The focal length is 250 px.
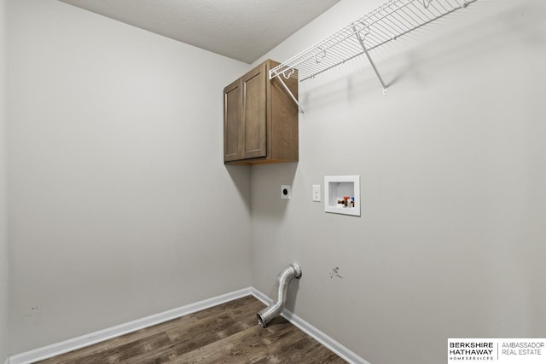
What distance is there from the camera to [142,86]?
2072 millimetres

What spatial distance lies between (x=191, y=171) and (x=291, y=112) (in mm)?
1056

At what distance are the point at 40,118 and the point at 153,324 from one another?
69.8 inches

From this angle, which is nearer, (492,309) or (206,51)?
(492,309)

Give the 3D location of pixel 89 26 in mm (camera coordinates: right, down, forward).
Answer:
(-1365, -1153, 1847)

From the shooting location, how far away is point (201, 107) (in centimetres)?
237

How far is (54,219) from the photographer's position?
1.73 metres

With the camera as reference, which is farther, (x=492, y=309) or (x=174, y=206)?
(x=174, y=206)

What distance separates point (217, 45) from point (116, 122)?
3.69 ft

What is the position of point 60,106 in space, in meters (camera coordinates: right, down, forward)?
(-1.50, -0.53, 1.75)

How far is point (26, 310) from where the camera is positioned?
5.43ft

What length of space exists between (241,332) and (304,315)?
51 centimetres

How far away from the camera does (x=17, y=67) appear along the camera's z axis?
1630mm

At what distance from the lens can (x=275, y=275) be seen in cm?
232

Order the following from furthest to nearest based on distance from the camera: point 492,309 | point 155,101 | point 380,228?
1. point 155,101
2. point 380,228
3. point 492,309

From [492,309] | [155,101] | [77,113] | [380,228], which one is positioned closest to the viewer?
[492,309]

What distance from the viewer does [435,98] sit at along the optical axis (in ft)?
4.03

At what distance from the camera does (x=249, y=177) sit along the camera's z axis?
2674 mm

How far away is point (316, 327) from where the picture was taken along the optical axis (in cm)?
190

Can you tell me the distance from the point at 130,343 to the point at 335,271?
160 centimetres

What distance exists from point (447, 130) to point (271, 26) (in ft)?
5.08

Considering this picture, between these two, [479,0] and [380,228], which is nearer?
[479,0]

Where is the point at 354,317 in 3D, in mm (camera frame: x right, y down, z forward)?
(534, 889, 1630)
